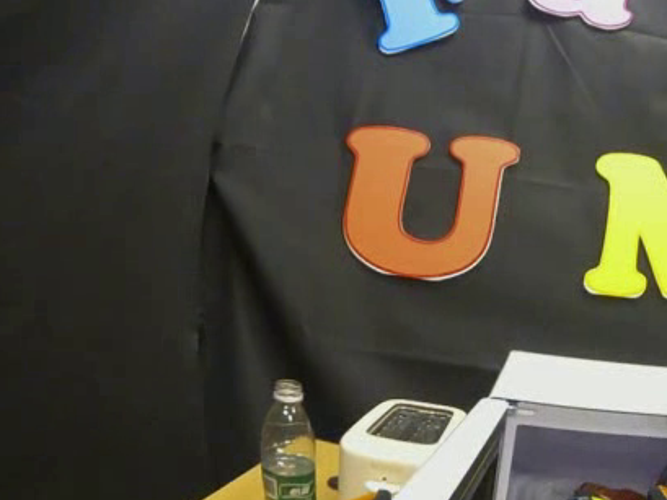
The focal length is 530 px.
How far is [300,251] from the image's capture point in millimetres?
919

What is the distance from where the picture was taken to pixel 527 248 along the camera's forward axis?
82.5 cm

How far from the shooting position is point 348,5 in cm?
98.6

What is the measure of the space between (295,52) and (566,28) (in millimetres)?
528

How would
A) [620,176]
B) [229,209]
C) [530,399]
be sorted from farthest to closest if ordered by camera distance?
1. [229,209]
2. [620,176]
3. [530,399]

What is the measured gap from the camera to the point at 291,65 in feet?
3.145

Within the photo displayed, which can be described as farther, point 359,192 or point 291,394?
point 359,192

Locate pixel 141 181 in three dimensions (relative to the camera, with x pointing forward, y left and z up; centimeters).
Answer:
(84.6, 33.8, 12.7)

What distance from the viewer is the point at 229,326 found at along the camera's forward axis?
961 millimetres

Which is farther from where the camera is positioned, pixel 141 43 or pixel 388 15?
pixel 388 15

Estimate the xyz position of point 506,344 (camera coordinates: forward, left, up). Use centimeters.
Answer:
(81.4, -28.0, -17.9)

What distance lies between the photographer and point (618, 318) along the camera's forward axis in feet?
2.483

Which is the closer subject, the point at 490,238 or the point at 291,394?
the point at 291,394

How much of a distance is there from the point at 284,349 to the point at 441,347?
11.10 inches

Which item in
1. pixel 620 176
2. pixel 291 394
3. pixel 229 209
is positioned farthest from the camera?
pixel 229 209

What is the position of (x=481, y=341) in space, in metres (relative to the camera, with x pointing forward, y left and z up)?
(0.828, -0.241, -0.173)

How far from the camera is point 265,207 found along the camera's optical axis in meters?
0.933

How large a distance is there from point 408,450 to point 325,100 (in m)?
0.724

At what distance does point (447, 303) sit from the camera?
0.853 meters

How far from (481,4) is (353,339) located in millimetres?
770

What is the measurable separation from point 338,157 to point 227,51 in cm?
33.1

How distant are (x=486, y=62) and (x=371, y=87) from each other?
0.224m

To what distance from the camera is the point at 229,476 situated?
960mm
